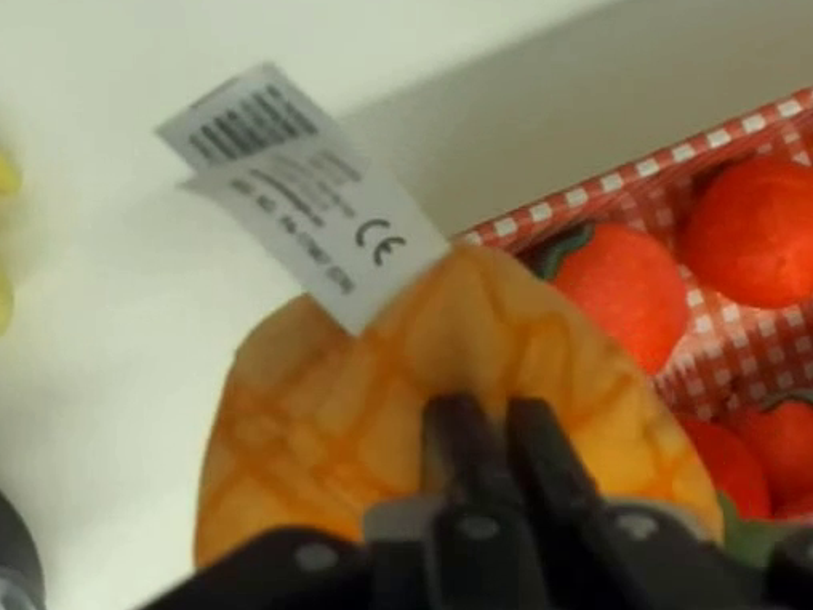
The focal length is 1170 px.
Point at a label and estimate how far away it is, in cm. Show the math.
Pixel: (322, 205)
Edge pixels: (258, 237), (347, 143)
Apparent span = √((347 - 258)² + (237 - 143)²) = 129 px
Physical span ≈ 2.1 cm
Distance = focal length × physical span / apparent span = 1170 × 2.1 / 129 = 19.0 cm
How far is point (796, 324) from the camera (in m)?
0.436
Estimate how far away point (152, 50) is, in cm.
40.5
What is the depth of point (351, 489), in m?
0.166
